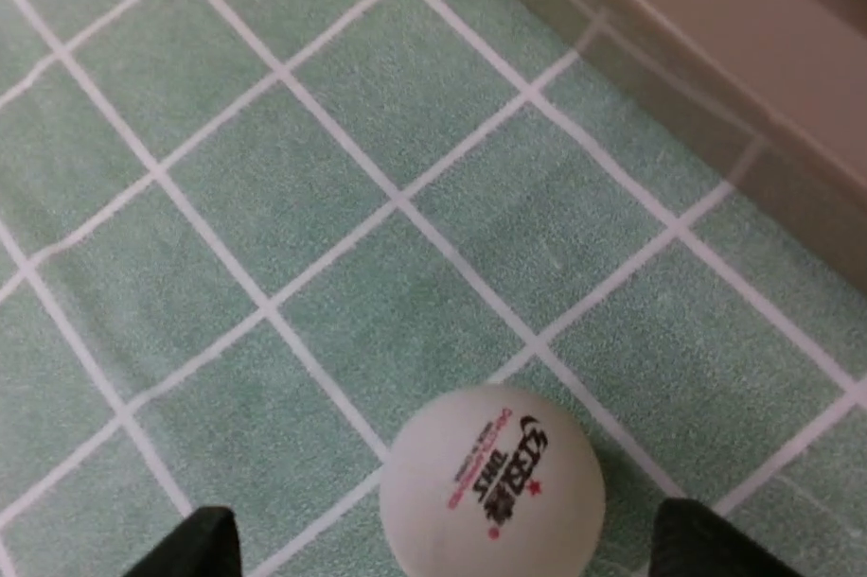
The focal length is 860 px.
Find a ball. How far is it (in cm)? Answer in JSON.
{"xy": [490, 481], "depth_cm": 14.5}
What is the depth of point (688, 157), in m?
0.195
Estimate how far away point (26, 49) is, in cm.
24.1
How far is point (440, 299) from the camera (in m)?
0.194
